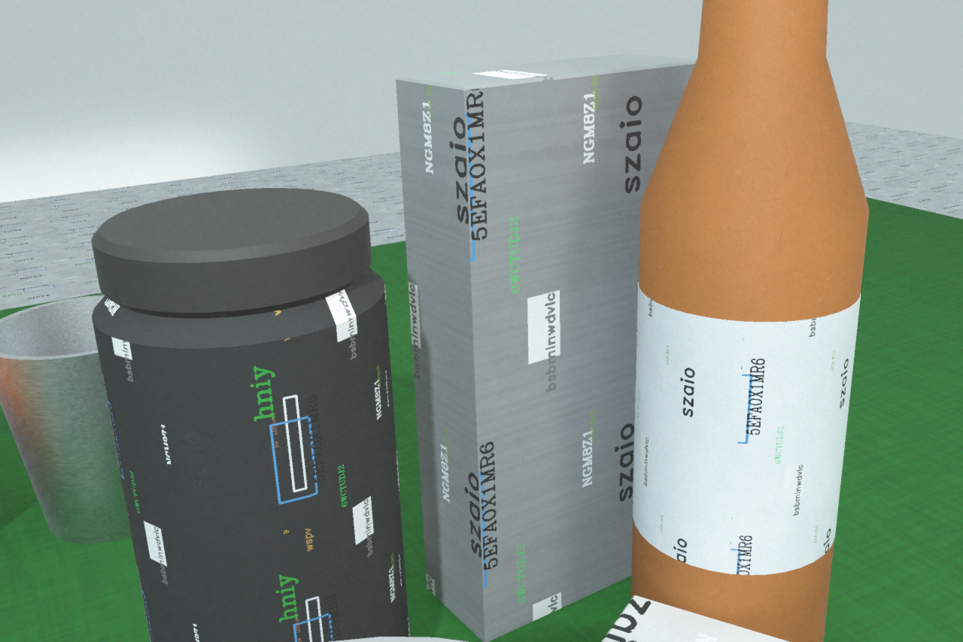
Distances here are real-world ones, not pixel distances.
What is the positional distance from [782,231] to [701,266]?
0.022 metres

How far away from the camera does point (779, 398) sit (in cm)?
25.4

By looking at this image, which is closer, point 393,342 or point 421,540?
point 421,540

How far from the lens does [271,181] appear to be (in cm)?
449.8

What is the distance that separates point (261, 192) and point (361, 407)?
67mm

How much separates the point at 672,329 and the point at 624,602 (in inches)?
4.49

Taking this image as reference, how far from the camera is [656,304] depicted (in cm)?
26.4

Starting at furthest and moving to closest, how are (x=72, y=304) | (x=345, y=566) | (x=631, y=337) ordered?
(x=72, y=304) → (x=631, y=337) → (x=345, y=566)

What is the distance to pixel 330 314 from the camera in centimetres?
21.8

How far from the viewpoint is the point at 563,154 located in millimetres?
274

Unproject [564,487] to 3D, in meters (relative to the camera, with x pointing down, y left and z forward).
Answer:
(0.053, -0.026, 0.310)

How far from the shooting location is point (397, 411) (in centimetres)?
47.3

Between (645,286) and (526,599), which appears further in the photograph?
(526,599)

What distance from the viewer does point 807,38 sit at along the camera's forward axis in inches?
9.40

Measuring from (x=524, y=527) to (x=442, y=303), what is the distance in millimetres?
77

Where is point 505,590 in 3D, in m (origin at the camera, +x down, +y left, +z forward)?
(0.085, -0.008, 0.308)

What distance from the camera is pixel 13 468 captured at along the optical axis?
43.1 cm
